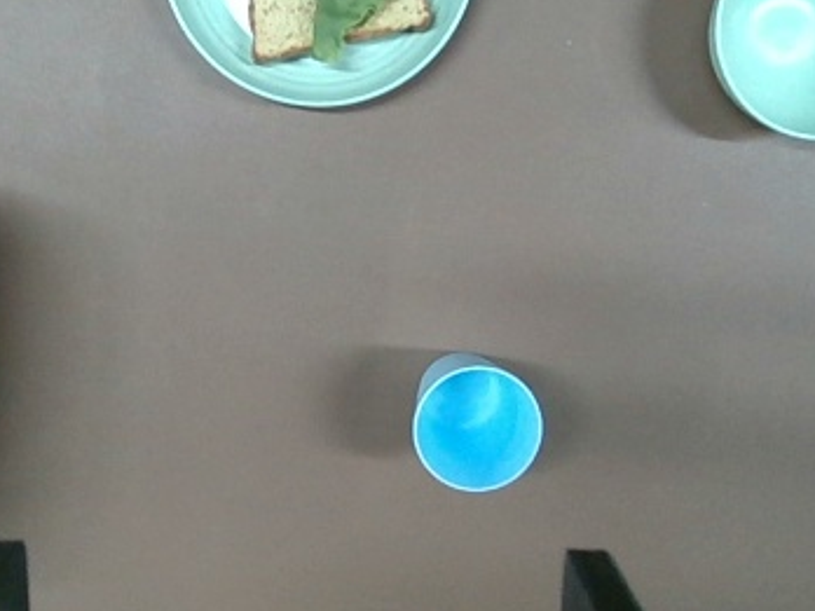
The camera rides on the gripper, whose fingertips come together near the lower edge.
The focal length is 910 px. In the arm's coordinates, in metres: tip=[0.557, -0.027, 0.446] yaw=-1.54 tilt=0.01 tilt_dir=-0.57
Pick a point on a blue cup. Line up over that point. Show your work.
Blue cup: pixel (478, 422)
Going straight down, the gripper lands at: (336, 293)
Gap right in the picture ≈ 0.091 m
Gap up in the picture ≈ -0.084 m
Picture right, in the arm's axes = (cos(yaw), sin(yaw)) = (cos(-1.54), sin(-1.54)) = (0.031, -1.000)
Picture up, in the arm's axes = (-sin(yaw), cos(yaw)) = (1.000, 0.031)
Move = gap right · picture right + gap up · picture up = 0.091 · (0.031, -1.000) + (-0.084) · (1.000, 0.031) = (-0.081, -0.094) m
New position = tip + move = (0.557, -0.027) + (-0.081, -0.094) = (0.476, -0.121) m
Distance to move = √((-0.081)² + (-0.094)²) = 0.124 m
Already lined up (within 0.02 m)? 0.124 ≥ 0.02, so no
